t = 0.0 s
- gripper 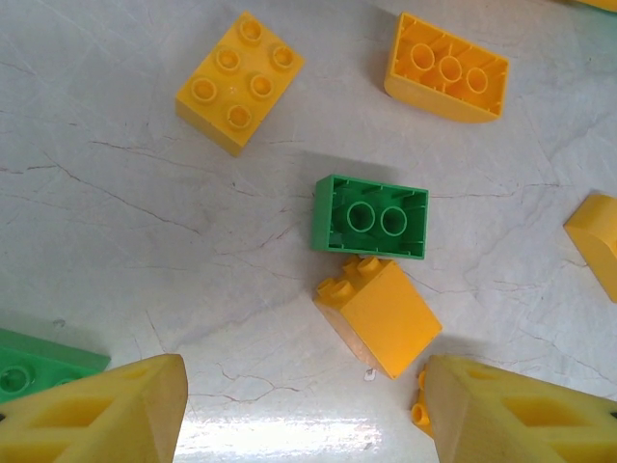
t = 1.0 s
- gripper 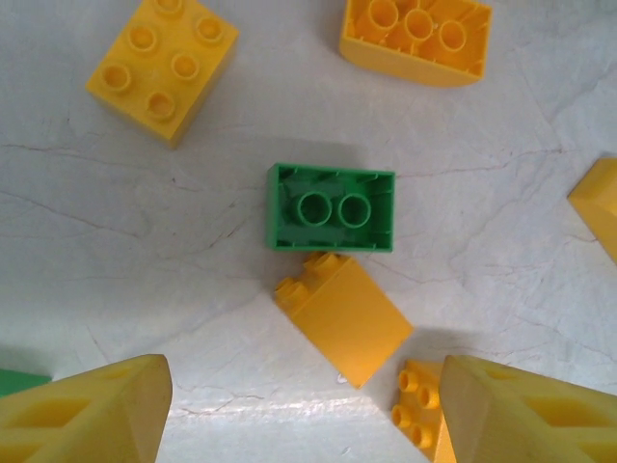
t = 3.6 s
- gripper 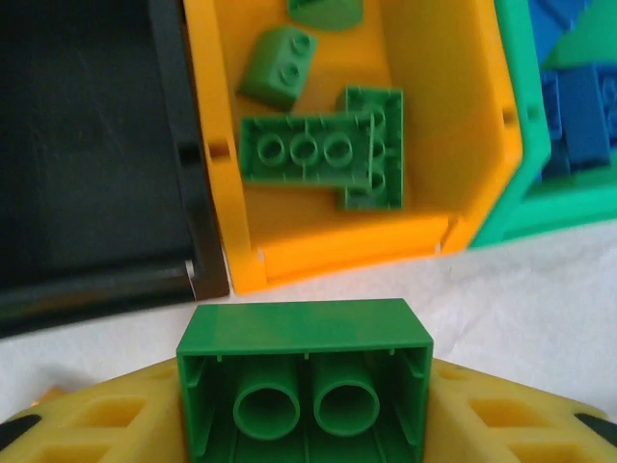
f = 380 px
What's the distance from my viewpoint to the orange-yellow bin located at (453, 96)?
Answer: 6.7 inches
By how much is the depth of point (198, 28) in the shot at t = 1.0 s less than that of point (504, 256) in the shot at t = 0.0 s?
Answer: 3.3 inches
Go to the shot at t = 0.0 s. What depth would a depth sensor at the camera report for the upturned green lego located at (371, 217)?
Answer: 6.4 inches
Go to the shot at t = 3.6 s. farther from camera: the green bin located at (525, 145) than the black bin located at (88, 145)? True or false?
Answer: false
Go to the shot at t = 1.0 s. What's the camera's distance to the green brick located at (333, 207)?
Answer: 5.8 inches
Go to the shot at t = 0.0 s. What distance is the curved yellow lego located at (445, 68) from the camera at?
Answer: 7.2 inches
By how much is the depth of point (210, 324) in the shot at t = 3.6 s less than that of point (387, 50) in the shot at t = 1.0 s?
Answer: 2.7 inches
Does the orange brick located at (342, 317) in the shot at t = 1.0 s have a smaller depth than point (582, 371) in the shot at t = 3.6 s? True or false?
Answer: true
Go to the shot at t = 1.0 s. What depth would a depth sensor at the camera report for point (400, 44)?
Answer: 6.1 inches
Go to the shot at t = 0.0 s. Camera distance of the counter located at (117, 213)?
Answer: 6.0 inches
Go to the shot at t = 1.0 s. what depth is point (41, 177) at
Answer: 5.4 inches
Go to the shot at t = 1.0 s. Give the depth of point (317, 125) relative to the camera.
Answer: 6.5 inches
